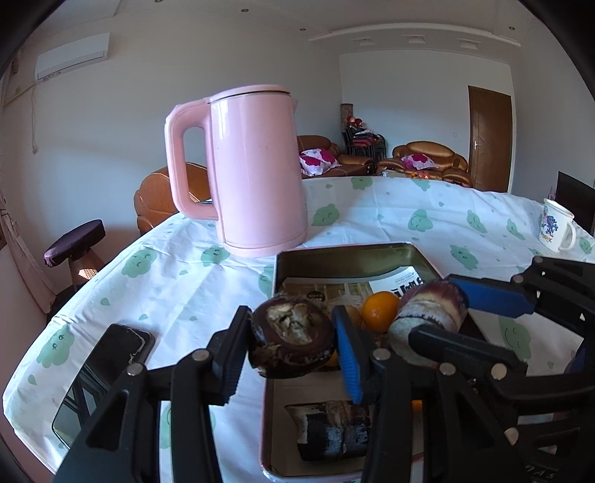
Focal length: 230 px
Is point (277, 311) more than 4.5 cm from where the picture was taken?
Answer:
Yep.
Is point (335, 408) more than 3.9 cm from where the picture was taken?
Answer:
Yep.
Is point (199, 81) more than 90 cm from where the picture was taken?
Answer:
Yep.
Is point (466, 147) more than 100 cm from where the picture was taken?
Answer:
Yep.
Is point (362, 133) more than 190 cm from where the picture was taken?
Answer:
Yep.
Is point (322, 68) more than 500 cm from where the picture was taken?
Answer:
Nope.
